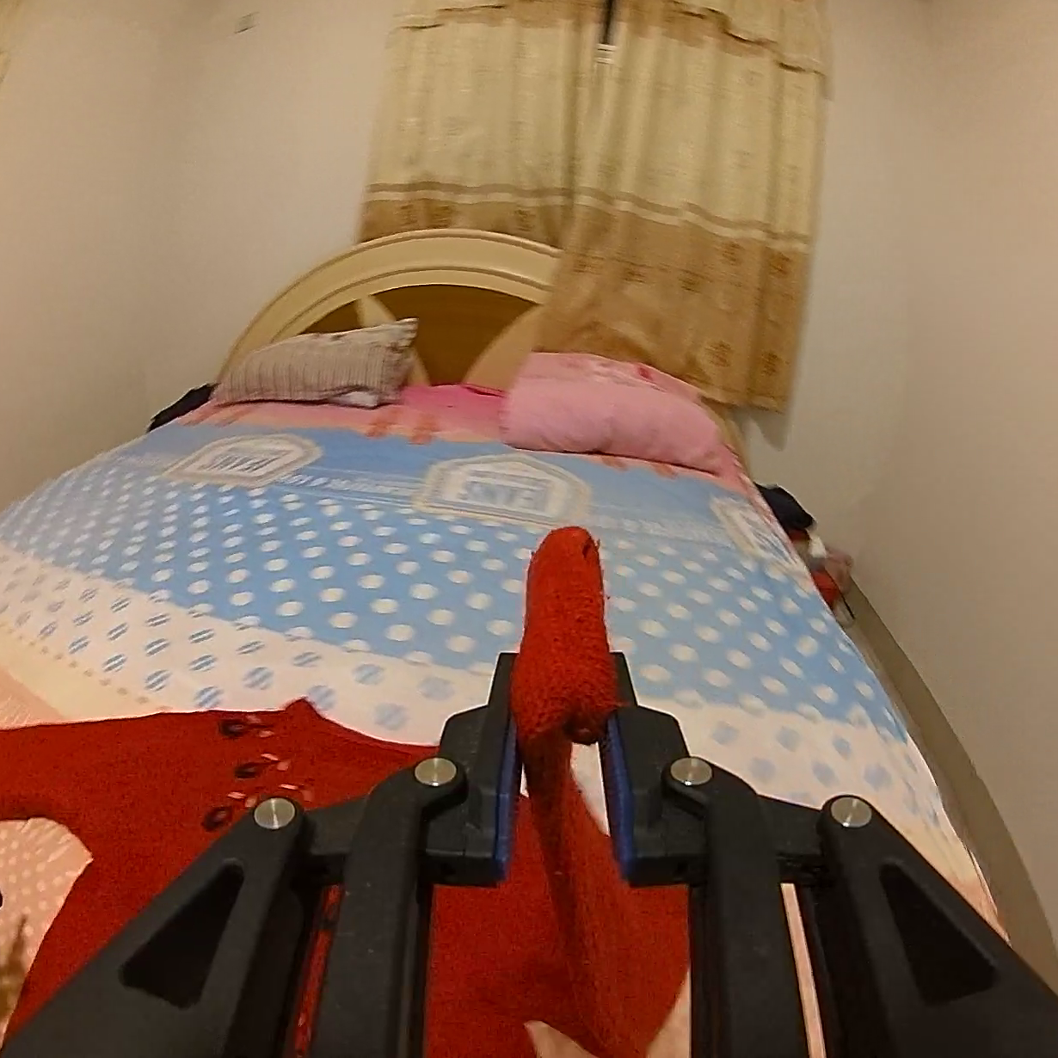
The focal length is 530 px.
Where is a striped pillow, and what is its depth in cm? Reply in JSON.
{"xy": [365, 365], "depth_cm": 149.7}
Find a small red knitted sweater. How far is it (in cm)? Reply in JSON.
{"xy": [155, 827], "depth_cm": 28.1}
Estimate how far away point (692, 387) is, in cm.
154.9
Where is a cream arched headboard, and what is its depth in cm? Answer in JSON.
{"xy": [475, 291], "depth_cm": 157.9}
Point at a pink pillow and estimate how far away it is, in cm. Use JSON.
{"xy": [547, 415], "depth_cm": 124.4}
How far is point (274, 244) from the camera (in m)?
1.58
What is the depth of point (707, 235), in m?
1.43
